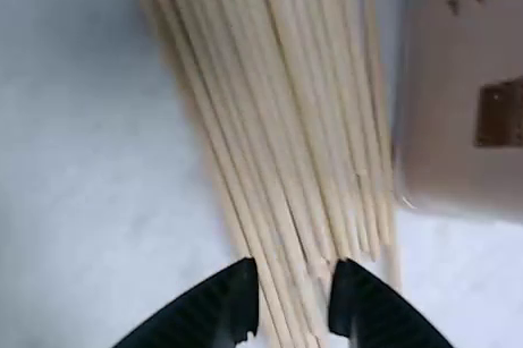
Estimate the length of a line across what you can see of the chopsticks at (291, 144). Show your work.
True size ≈ 8.4 cm
Edge pixels: (210, 174), (385, 110)
Apparent size = √((385 - 210)² + (174 - 110)²) = 186 px
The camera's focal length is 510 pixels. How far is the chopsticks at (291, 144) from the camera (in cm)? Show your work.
Depth = focal length · true size / apparent size = 510 · 8.4 / 186 = 23.0 cm
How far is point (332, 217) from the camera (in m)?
0.23
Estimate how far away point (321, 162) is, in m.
0.23
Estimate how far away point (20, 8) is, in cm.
19.6
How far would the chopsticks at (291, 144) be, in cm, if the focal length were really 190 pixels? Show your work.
Depth = focal length · true size / apparent size = 190 · 8.4 / 186 = 8.6 cm
